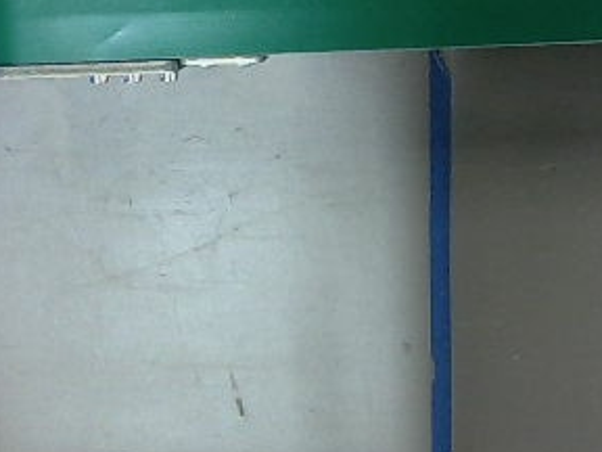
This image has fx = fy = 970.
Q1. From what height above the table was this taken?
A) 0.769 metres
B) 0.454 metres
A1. B)

